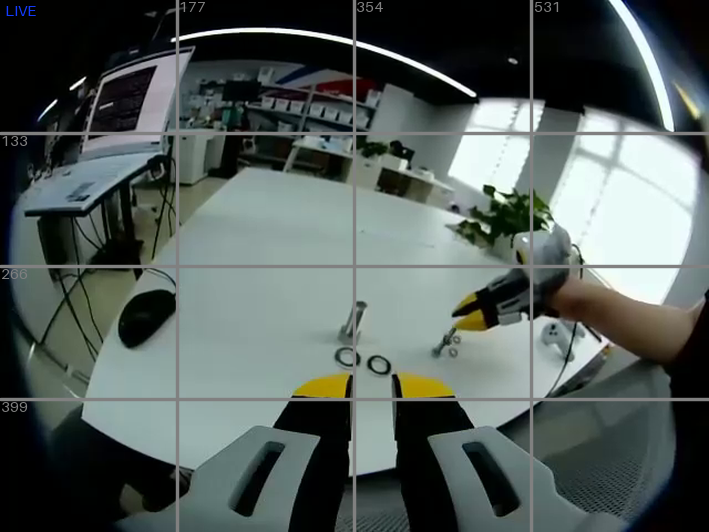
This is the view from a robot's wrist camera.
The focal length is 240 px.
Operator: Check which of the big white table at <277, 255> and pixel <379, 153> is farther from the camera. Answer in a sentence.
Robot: The more distant is pixel <379, 153>.
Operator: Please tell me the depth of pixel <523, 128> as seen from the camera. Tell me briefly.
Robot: Approximately 2.55 m.
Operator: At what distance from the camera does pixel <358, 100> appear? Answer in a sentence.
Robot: The depth is 4.52 m.
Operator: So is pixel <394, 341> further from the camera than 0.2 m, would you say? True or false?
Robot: true
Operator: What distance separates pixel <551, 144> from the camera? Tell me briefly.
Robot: Looks like 2.10 m.
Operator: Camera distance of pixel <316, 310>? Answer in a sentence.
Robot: Its depth is about 0.36 m.
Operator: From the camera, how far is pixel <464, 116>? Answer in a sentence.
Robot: Pixel <464, 116> sits about 3.93 m away.
